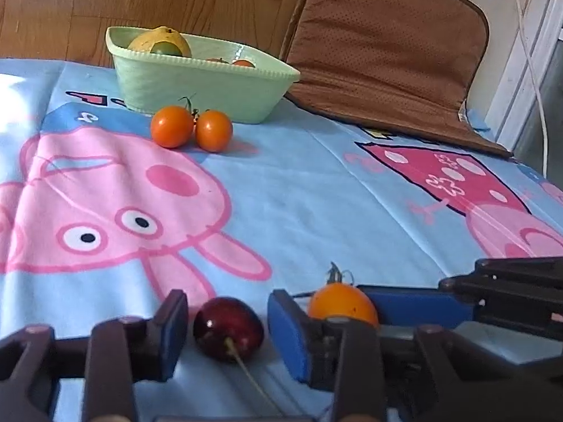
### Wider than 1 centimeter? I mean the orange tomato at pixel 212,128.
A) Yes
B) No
A) Yes

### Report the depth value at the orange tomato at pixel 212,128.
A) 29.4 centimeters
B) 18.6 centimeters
A) 29.4 centimeters

